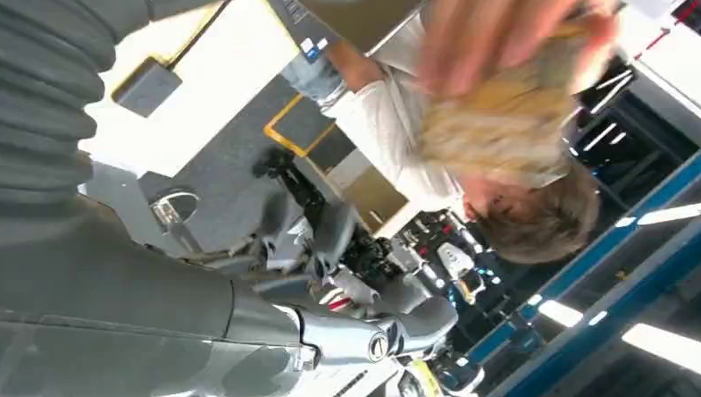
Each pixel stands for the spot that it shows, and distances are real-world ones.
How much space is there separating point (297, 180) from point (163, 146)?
1.760 meters

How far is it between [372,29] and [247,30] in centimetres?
29.4

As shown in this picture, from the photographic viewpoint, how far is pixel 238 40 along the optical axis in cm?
51.1

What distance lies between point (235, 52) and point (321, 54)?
0.160 metres

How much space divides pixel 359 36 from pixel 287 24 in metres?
0.298

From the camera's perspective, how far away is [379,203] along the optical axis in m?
2.582

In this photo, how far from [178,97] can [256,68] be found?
0.122 meters

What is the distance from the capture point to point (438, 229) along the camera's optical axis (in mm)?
4335

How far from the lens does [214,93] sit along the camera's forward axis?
554 millimetres

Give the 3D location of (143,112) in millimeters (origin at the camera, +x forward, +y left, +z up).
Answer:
(476, 255, 106)

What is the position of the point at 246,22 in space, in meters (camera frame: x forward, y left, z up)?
(0.498, 0.134, 0.227)

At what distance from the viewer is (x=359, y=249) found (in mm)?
2043

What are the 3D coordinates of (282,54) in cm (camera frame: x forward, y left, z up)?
(58.7, 10.3, 21.8)

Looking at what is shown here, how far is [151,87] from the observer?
459 millimetres

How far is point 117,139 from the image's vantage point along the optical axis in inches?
19.79

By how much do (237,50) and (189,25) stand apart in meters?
0.084

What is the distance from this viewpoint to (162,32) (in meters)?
0.432

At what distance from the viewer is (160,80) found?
461mm
